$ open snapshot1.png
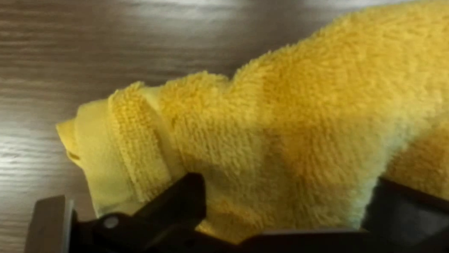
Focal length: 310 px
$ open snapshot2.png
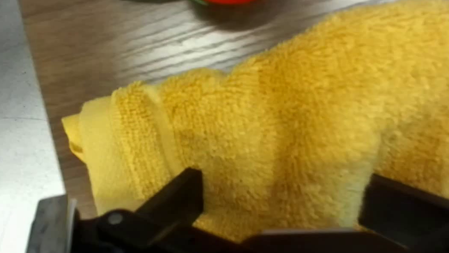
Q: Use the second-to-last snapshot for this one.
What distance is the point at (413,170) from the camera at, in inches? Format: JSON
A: {"answer_in": 4.7}
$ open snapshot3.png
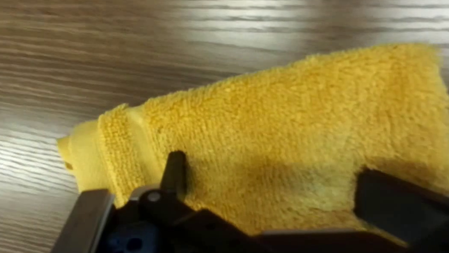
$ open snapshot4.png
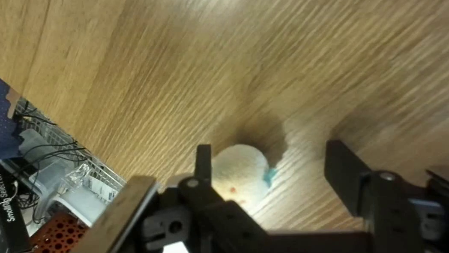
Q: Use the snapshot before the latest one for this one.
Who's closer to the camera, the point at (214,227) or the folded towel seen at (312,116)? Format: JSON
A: {"answer": "point at (214,227)"}
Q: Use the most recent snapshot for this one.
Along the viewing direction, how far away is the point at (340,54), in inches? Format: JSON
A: {"answer_in": 5.6}
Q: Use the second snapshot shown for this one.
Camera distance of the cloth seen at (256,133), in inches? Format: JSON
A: {"answer_in": 4.7}
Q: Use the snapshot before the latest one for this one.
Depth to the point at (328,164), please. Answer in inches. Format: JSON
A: {"answer_in": 5.6}
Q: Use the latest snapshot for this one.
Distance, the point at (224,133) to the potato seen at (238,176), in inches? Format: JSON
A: {"answer_in": 1.4}
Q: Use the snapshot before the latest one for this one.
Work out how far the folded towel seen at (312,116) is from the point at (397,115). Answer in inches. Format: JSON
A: {"answer_in": 1.4}
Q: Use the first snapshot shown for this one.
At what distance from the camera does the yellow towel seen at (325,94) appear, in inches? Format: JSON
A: {"answer_in": 4.4}
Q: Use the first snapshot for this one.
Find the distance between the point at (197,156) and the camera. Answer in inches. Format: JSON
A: {"answer_in": 5.1}
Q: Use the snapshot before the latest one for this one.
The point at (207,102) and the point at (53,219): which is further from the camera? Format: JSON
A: {"answer": "point at (53,219)"}
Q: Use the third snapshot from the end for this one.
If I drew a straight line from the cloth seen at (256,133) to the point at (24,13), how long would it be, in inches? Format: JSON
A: {"answer_in": 5.4}
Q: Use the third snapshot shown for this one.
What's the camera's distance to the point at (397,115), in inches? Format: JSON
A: {"answer_in": 5.3}
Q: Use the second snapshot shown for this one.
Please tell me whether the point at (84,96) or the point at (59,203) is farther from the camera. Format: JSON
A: {"answer": "point at (84,96)"}
